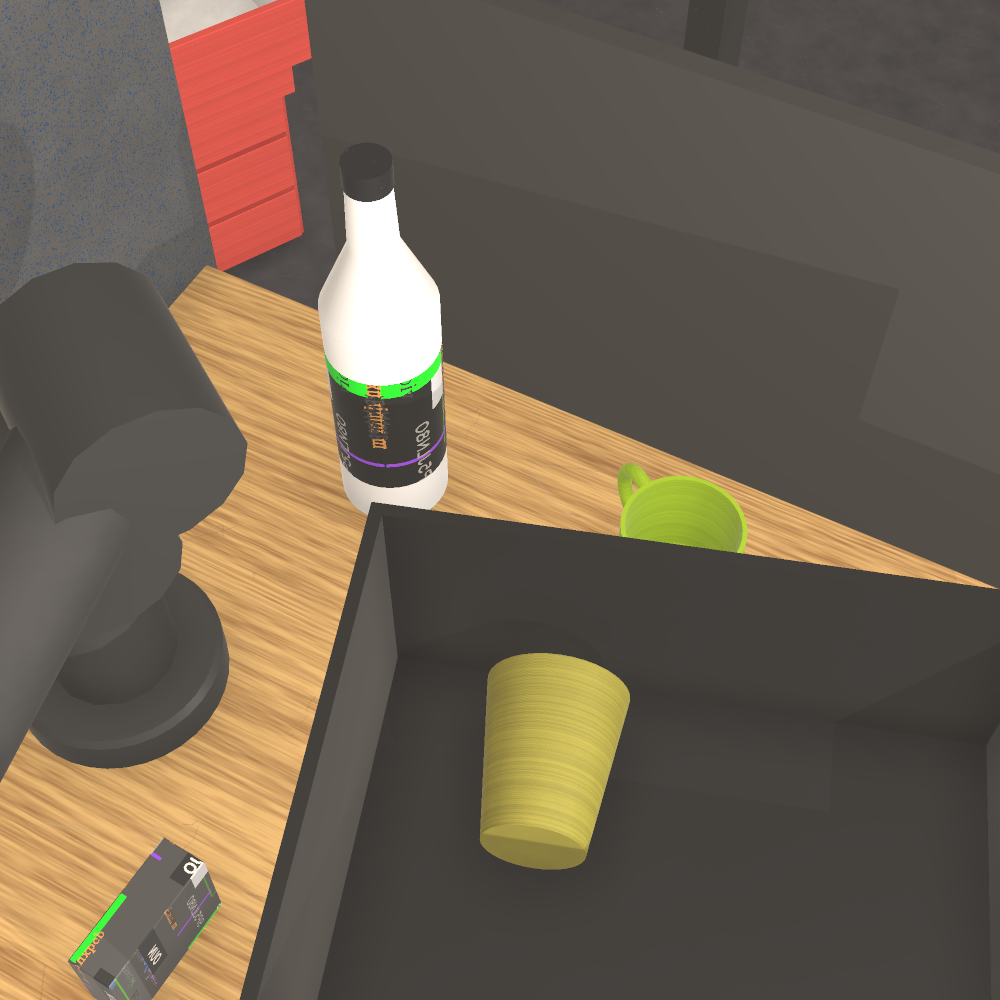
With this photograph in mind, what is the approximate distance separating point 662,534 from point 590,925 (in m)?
0.278

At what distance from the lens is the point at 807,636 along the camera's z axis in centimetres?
89.2

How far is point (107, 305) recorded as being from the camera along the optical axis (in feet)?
2.545

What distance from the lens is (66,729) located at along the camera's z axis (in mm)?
933

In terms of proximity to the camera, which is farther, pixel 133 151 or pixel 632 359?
pixel 632 359

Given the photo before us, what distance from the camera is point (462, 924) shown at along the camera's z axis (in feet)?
2.937

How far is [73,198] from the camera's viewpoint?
101.5 cm

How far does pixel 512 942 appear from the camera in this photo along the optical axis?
2.916ft

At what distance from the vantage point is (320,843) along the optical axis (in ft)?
2.663

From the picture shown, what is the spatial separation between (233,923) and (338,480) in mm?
329

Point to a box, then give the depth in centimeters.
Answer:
[147,927], 82.8 centimeters

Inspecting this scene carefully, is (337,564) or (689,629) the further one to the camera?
(337,564)

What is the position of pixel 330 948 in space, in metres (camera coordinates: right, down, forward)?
(-0.100, 0.264, 0.887)

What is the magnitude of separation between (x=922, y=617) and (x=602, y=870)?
0.245 meters

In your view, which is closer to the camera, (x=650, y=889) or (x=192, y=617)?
(x=650, y=889)

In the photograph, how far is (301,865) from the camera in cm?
76.7

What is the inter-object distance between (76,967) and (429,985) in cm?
19.9

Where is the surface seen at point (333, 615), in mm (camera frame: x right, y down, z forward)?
(-113, 78, 1021)
